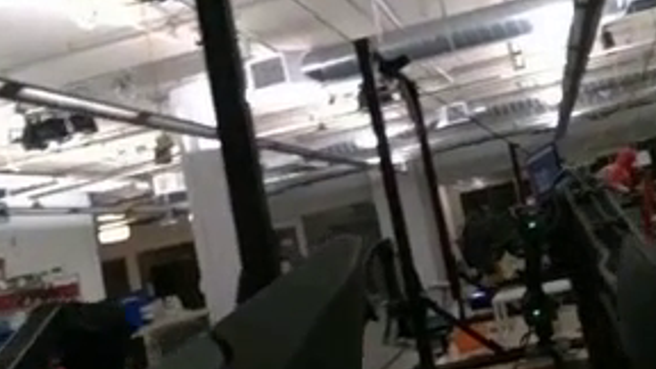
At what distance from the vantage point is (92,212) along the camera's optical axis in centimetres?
570.4

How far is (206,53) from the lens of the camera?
34.94 inches

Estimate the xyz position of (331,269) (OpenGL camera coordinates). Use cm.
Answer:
(0.1, -1.0, -9.3)

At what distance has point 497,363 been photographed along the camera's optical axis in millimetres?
2103

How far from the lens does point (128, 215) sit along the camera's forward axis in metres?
5.741

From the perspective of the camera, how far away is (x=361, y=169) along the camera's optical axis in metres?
5.724

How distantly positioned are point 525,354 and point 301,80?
3.710 meters

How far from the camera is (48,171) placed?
559.2 cm

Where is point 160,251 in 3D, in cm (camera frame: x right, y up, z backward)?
(-120.6, -48.7, -572.0)

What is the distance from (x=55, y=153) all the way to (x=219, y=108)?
506.4cm

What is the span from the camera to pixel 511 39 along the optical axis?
213.02 inches

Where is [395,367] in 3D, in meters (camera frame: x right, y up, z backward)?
(0.213, -0.559, -2.290)

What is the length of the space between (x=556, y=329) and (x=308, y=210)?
3619 mm

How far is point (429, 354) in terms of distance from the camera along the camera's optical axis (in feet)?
7.430

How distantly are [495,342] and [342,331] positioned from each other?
2.198 meters

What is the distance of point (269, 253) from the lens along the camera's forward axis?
875 millimetres

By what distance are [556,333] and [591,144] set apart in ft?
13.304

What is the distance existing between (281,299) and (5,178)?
590.0 cm
